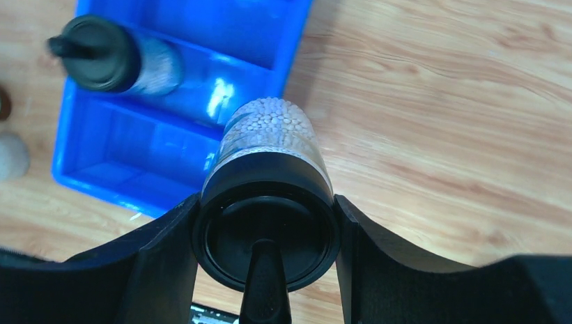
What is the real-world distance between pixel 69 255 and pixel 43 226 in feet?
0.176

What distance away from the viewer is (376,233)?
3.66 inches

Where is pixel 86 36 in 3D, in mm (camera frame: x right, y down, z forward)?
(-162, -102, 238)

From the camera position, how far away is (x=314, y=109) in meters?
0.353

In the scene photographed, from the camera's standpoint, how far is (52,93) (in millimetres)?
371

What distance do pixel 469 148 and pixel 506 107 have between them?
0.192ft

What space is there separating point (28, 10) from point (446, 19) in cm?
48.5

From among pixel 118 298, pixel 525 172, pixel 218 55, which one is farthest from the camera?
pixel 525 172

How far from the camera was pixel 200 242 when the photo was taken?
0.117 metres

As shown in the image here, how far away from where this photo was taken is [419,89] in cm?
34.0

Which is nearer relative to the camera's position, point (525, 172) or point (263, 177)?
point (263, 177)

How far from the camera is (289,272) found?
12.2 cm

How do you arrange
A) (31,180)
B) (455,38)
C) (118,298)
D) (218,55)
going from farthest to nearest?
1. (31,180)
2. (455,38)
3. (218,55)
4. (118,298)

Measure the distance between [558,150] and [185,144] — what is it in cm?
43.6

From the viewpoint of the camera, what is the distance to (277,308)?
0.081 metres

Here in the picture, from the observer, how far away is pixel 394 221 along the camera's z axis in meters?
0.373

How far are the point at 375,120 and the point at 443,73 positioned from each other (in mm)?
89

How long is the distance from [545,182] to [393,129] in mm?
187

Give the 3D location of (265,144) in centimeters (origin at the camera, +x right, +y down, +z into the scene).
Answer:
(-0.9, -0.8, 13.5)

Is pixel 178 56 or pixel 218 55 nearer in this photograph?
pixel 218 55

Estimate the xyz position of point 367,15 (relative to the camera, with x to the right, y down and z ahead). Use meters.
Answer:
(0.089, -0.161, 0.329)

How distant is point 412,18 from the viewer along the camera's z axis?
0.326 meters
